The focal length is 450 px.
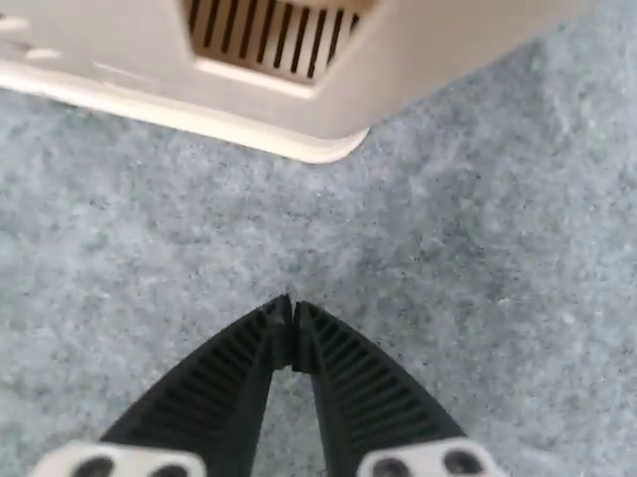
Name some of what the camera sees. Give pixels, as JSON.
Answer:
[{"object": "basket", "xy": [300, 71]}]

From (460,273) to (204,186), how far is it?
3.40 inches

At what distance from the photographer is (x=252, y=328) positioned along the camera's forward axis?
11.4 cm

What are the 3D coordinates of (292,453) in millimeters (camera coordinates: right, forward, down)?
(-7, 141, 68)

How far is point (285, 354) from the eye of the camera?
0.387 feet

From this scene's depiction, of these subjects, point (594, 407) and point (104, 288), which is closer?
point (104, 288)

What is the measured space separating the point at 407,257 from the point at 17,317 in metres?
0.115

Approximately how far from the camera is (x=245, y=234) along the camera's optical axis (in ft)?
0.446

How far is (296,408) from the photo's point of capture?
14.0cm

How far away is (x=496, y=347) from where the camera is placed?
153 mm

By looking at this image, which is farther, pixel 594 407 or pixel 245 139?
pixel 594 407

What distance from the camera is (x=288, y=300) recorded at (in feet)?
0.441

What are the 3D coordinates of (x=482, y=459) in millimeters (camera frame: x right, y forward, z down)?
(27, 73, 36)

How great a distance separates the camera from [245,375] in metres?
0.098

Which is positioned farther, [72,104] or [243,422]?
[72,104]

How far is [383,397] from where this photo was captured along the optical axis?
9.0cm

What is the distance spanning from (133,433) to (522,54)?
6.09 inches

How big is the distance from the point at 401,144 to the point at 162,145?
0.073m
